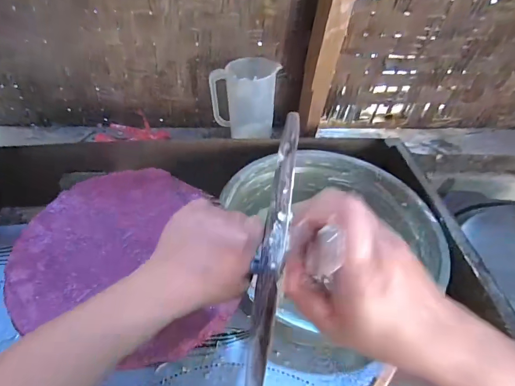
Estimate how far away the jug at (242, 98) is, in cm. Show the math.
Edges: (245, 57), (245, 139)
Real span ~ 19.2 cm
Span in the image = 139 - 57 = 82 px
Focal length ~ 350 px
Depth = focal length * real span / span in the image = 350 * 19.2 / 82 = 82.0 cm
